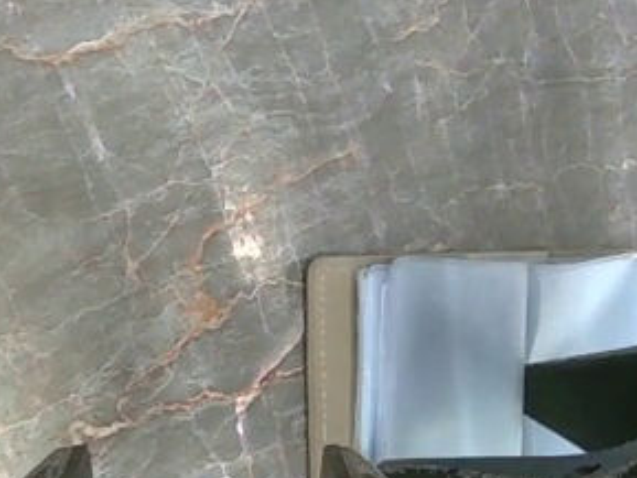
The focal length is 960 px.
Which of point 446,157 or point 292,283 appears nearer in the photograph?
point 292,283

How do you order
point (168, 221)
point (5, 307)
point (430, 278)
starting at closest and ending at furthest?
point (5, 307) → point (168, 221) → point (430, 278)

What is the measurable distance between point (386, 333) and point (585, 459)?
0.248ft

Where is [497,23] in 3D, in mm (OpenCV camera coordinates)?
(56, -68, 322)

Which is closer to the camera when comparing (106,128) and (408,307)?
(106,128)

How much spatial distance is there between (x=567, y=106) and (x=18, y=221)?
203mm

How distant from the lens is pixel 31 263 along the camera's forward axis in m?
0.218

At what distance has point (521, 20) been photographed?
329mm

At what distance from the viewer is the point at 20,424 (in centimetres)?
21.4

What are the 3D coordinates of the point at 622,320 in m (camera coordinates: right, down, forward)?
(0.103, 0.029, 0.337)

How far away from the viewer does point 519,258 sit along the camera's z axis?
31.6 centimetres

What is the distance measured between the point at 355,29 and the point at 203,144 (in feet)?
0.208

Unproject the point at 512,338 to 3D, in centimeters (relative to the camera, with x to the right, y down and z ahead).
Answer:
(6.0, 3.2, 30.4)

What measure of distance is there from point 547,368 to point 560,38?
11.6 cm

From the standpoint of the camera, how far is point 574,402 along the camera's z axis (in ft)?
0.965

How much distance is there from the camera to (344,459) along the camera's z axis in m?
0.136

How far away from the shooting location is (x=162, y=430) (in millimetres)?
237

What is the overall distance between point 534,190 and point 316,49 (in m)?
0.099

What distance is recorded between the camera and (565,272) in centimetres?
32.1

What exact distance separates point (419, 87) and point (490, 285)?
0.064 m

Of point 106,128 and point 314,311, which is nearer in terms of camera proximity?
point 106,128

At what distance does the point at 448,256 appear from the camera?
30.1 centimetres

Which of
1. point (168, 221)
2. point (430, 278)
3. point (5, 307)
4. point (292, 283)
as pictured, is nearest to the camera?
point (5, 307)
